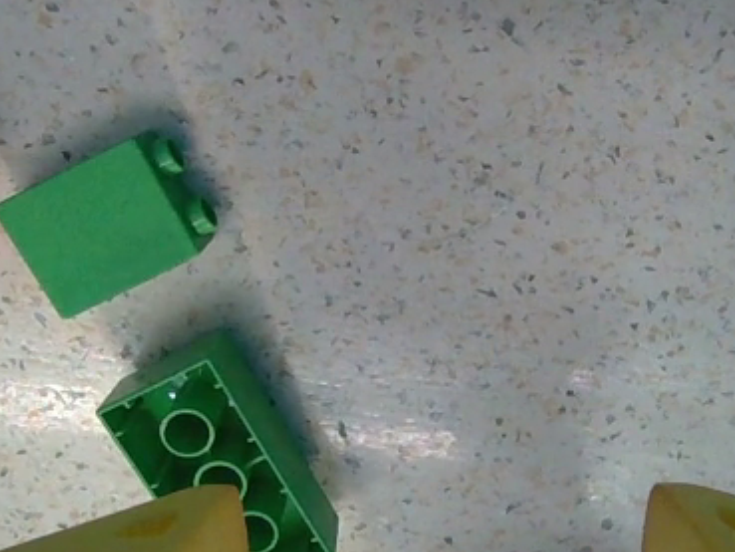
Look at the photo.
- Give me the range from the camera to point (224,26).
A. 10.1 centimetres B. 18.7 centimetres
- B
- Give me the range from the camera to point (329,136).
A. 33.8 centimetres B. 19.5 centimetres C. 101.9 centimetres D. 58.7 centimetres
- B
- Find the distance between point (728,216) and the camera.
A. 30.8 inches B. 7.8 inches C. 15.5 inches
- B
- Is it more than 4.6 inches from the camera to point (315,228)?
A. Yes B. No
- A
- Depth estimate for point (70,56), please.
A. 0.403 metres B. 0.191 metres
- B
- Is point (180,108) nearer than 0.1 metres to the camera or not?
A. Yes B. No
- B
